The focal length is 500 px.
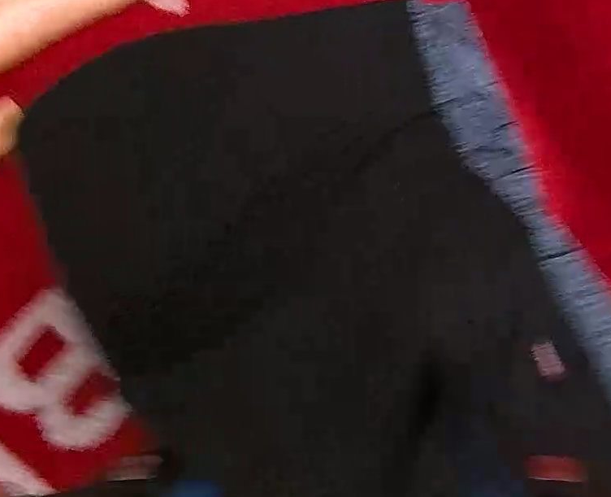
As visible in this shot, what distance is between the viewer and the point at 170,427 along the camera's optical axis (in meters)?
0.111

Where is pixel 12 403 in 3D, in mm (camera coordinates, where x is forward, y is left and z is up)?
(93, 65, -34)

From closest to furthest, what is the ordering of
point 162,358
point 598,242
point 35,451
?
point 35,451
point 162,358
point 598,242

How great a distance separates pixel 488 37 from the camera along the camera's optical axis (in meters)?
0.243

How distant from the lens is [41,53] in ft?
0.382

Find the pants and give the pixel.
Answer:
(277, 215)

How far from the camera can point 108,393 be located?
10.6 cm

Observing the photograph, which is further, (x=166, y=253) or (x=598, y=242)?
(x=598, y=242)

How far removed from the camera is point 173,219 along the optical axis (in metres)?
0.120

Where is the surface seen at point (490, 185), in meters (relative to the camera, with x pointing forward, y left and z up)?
(0.169, -0.065, 0.022)

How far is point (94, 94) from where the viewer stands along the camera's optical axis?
0.388 ft

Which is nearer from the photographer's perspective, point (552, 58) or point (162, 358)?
point (162, 358)

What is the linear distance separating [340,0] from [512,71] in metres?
0.110

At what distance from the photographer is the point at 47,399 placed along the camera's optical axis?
0.321ft

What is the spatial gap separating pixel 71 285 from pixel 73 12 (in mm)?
77

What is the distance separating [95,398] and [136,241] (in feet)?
0.125

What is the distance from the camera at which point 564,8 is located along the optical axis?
0.693 feet

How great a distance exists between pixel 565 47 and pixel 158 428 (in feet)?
0.826
